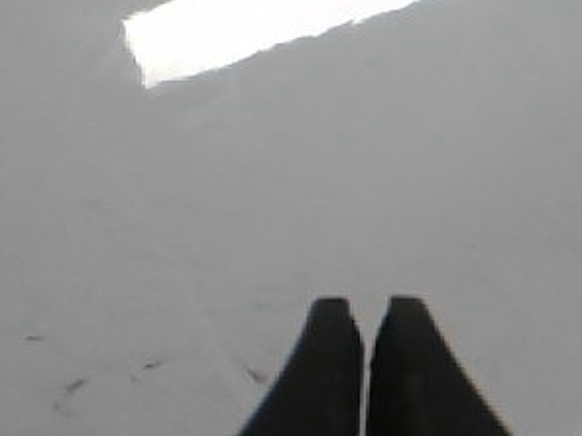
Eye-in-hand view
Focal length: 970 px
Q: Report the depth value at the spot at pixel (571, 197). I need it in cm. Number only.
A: 31.7
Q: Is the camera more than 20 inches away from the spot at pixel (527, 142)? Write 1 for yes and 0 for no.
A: 0
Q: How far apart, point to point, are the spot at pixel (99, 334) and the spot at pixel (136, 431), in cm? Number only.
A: 2.9
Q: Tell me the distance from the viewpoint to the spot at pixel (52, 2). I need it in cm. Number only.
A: 32.3
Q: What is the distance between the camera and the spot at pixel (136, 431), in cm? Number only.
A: 28.9
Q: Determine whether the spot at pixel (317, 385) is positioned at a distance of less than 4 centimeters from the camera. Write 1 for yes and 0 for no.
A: 0
